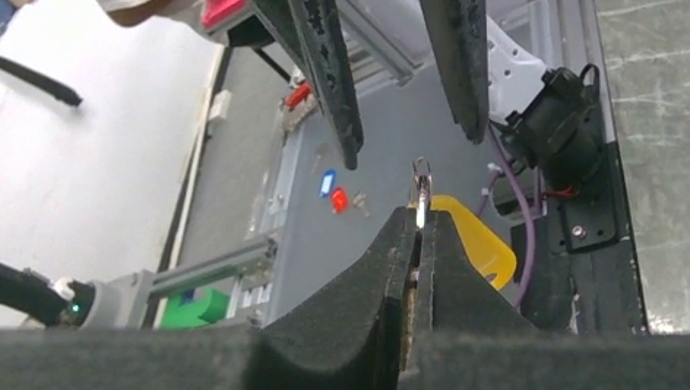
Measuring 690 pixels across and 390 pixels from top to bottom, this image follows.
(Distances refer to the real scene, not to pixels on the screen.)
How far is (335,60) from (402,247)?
0.04 metres

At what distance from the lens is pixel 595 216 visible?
600 millimetres

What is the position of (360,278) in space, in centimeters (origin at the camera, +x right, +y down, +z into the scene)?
(0.3, 1.3, 10.1)

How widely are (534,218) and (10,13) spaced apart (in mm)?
2668

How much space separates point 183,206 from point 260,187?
74.96 inches

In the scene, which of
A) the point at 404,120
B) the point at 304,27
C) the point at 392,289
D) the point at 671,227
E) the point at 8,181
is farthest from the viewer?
the point at 8,181

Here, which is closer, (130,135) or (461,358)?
(461,358)

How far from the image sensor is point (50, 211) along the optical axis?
2.54 meters

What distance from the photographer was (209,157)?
9.918 feet

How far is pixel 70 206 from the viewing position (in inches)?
102.18

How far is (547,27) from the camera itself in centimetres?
78.0

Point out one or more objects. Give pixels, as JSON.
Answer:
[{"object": "keyring", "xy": [420, 177]}]

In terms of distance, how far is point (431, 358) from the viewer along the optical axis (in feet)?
0.11

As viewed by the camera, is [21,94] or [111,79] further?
[111,79]

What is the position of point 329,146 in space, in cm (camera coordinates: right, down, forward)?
(-2.0, -7.4, 98.3)

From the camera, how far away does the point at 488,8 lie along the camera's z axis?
0.86 metres

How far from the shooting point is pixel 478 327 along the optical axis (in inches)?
3.13

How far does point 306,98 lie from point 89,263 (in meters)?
1.76
